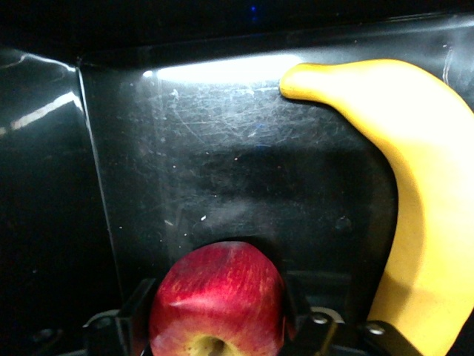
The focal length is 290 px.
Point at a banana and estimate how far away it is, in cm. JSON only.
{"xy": [422, 186], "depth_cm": 13.3}
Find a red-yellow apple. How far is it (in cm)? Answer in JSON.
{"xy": [218, 297], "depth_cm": 12.2}
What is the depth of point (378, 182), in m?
0.164
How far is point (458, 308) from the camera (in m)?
0.140
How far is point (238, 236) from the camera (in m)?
0.181
